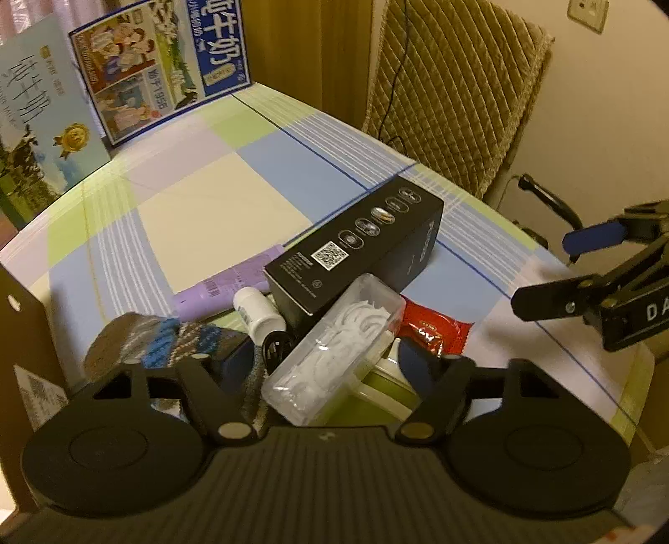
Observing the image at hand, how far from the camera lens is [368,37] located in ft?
2.404

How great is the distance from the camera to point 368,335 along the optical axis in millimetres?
159

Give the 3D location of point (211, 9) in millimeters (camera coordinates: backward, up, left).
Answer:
(-347, 409, 185)

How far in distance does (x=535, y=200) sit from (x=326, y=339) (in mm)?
815

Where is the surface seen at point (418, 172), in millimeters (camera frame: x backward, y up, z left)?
(-352, 111, -110)

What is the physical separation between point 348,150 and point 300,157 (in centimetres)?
6.2

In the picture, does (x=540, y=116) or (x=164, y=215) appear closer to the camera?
(x=164, y=215)

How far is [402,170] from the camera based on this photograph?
35.3 centimetres

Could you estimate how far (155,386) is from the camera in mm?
81

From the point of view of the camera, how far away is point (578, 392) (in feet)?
0.618

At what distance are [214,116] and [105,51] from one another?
22.4 centimetres

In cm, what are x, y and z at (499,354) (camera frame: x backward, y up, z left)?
(-21.9, -7.3, -14.1)

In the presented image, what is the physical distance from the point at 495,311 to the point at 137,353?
280 mm

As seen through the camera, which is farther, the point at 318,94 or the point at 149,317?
the point at 318,94

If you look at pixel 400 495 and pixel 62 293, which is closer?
pixel 400 495

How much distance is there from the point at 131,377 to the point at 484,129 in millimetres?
767

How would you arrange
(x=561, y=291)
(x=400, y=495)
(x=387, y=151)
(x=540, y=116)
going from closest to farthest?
1. (x=400, y=495)
2. (x=561, y=291)
3. (x=387, y=151)
4. (x=540, y=116)

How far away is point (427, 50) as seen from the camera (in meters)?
0.595

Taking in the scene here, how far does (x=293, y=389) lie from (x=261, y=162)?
29.6 cm

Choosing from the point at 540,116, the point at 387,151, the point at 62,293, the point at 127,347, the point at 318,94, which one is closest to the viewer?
the point at 127,347

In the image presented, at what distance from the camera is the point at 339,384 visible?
151mm

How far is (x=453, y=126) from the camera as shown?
0.671m

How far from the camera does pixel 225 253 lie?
28.3cm
